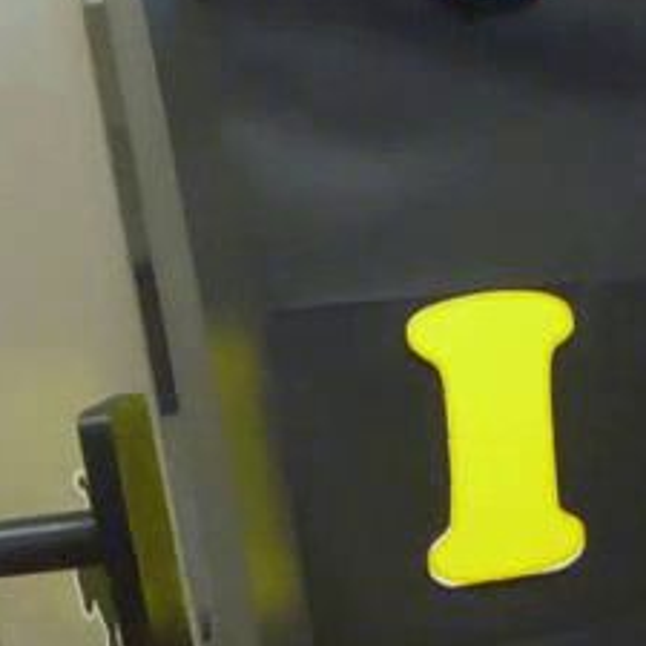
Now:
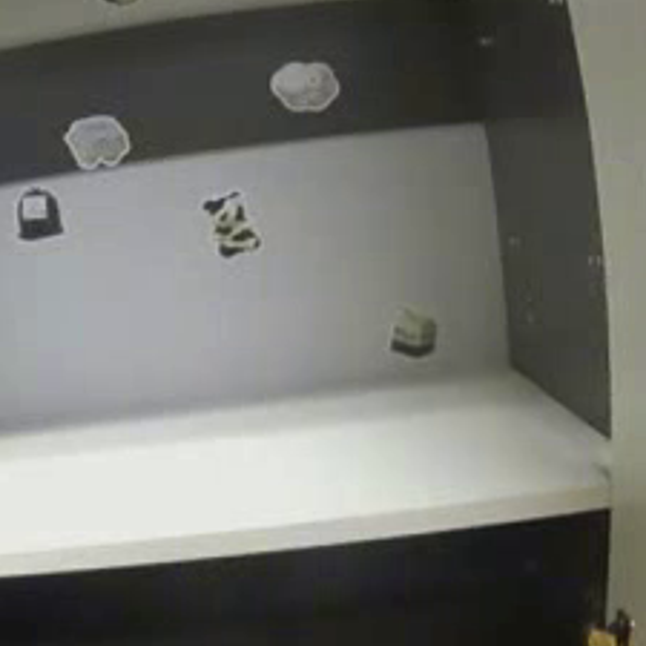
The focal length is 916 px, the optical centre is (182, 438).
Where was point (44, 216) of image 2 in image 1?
out of view
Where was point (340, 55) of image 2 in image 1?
hidden
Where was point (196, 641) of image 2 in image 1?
out of view
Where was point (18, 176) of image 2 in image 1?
out of view
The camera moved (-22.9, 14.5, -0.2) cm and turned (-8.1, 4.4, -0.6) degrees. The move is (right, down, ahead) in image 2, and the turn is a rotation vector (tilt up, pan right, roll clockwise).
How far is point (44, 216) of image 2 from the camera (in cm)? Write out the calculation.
In image 1: out of view, so can't triangulate
Estimated depth ~ 67.9 cm
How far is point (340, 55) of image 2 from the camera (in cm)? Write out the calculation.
In image 1: hidden, so can't triangulate
Estimated depth ~ 62.6 cm
